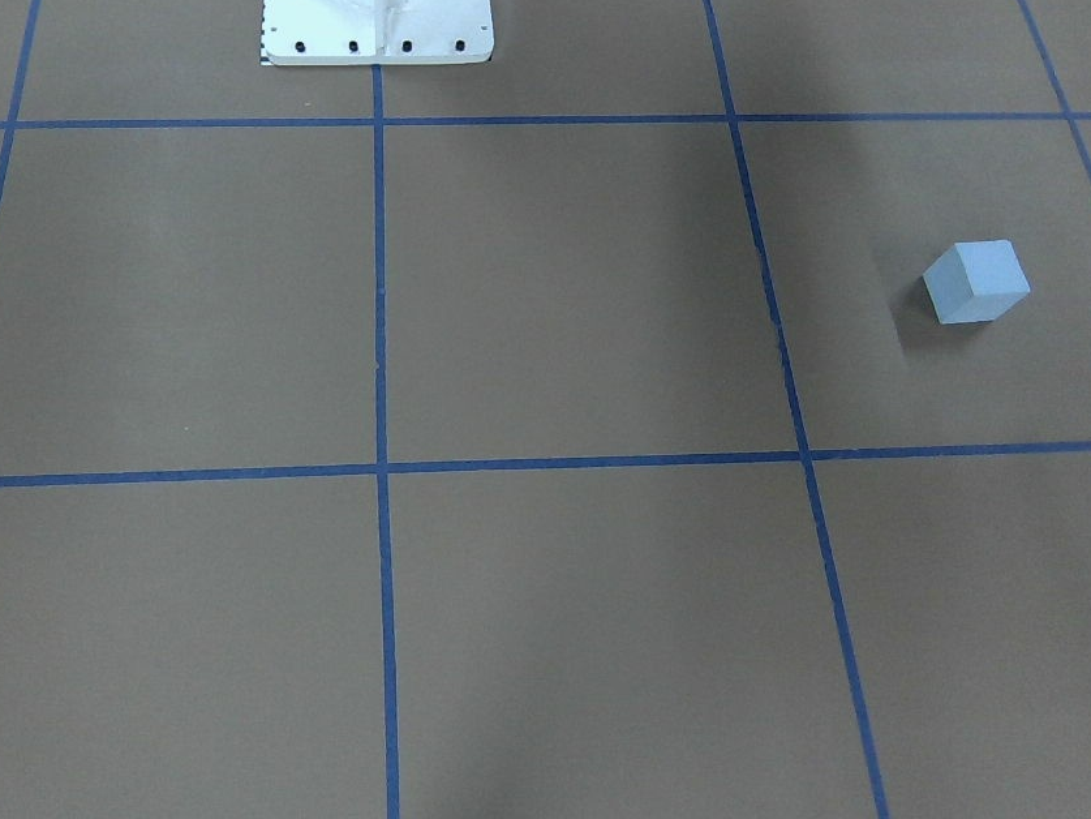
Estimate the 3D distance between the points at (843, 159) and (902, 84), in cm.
14.5
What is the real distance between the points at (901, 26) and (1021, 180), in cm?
23.6
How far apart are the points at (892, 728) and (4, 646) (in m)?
0.749
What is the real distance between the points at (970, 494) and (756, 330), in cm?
24.7
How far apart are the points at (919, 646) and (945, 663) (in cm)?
2.5
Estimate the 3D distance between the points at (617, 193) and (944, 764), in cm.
60.8
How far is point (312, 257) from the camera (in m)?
0.920
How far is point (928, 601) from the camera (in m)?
0.809
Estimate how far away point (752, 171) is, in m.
0.997
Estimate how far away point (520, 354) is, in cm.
88.7
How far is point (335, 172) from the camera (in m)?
0.964
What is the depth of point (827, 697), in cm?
76.3
